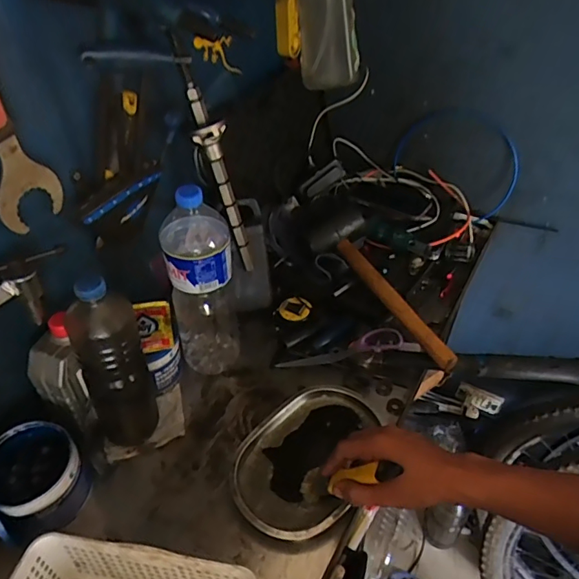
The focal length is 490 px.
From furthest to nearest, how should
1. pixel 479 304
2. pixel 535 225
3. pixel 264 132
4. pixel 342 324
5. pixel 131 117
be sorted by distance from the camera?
pixel 479 304, pixel 535 225, pixel 264 132, pixel 342 324, pixel 131 117

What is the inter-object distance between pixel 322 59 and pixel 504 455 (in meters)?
0.981

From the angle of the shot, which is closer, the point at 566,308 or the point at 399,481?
the point at 399,481

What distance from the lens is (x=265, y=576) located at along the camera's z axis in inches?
21.68

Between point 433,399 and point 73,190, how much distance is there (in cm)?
106.6

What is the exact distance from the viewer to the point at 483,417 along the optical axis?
133.7 centimetres

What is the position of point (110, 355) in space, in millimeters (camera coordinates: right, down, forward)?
(-203, 74, 552)

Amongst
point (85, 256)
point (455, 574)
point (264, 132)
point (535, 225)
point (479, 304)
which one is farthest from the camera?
point (455, 574)

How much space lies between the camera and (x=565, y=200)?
35.85 inches

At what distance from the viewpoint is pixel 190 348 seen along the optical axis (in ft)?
2.540

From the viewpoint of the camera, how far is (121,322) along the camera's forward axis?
1.787 ft

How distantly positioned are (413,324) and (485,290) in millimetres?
436

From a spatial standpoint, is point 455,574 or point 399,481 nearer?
point 399,481

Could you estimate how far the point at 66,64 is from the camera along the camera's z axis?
0.520 m

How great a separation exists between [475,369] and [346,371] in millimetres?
186

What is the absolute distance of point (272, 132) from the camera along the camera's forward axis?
883 mm

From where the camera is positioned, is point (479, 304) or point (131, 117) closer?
point (131, 117)

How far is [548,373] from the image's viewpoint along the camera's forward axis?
0.680 m

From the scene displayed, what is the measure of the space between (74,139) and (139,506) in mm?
456

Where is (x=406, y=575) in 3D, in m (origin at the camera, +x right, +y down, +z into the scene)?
(0.309, 0.752, 1.283)

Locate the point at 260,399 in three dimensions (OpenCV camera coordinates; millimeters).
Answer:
(-44, 164, 729)

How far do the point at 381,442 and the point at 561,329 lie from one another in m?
0.715

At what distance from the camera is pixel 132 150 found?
1.937 feet
